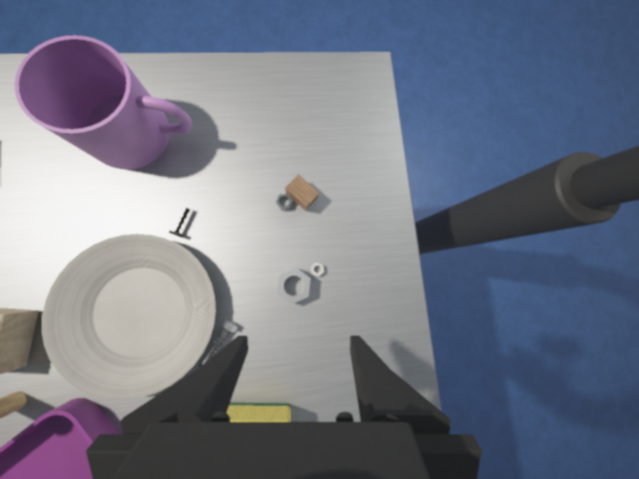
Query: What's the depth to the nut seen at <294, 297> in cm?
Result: 27.9 cm
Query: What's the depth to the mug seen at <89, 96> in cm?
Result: 28.4 cm
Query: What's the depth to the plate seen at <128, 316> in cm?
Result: 27.3 cm
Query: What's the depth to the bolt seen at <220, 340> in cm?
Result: 27.4 cm
